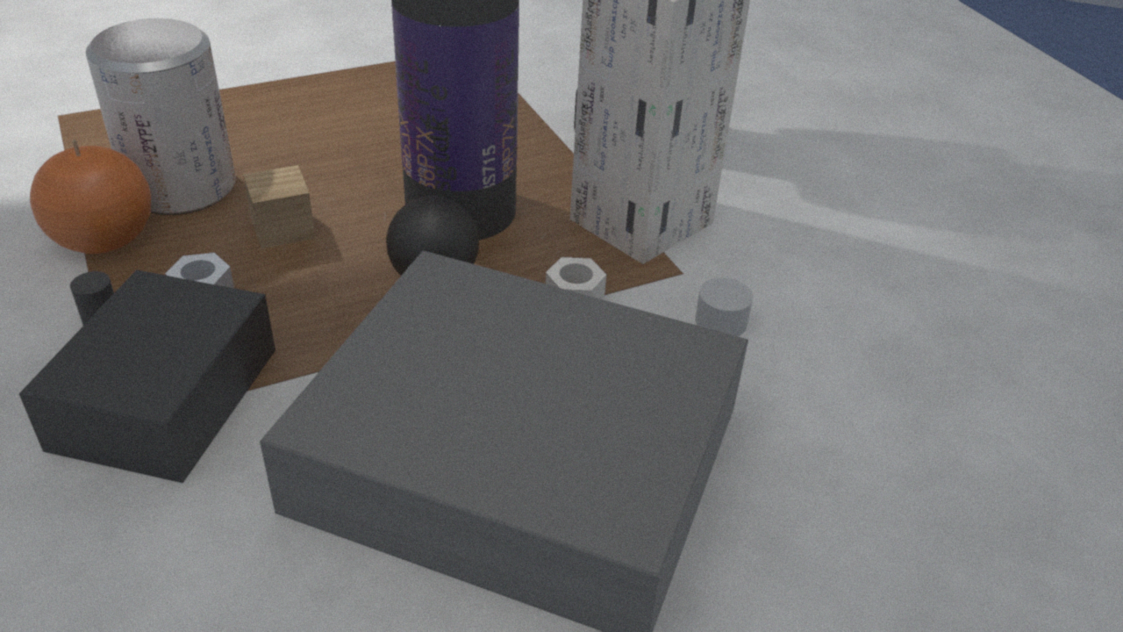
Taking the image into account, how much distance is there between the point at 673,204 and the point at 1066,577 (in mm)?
308

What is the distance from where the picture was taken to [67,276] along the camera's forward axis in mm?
624

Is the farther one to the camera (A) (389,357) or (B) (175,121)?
(B) (175,121)

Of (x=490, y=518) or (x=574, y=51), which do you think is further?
(x=574, y=51)

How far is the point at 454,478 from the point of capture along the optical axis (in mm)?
443

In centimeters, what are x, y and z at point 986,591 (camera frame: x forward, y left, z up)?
(47.3, -19.9, -12.9)

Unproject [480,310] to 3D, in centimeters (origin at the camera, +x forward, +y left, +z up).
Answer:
(53.3, 4.3, 0.3)

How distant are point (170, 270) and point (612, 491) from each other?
0.321m

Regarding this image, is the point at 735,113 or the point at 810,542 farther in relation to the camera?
the point at 735,113

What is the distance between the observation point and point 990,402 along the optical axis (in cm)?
57.3

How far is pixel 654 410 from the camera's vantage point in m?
0.481

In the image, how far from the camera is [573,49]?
90.4cm

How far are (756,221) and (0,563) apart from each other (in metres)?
0.495

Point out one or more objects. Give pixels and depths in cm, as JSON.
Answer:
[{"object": "nut", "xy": [577, 276], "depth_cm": 63.5}, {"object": "box", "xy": [513, 440], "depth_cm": 46.3}]

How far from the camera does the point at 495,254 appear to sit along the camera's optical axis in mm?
660

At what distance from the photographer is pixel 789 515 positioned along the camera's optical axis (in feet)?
1.651

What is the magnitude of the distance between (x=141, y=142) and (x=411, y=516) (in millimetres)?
340

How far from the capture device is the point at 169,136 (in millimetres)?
639
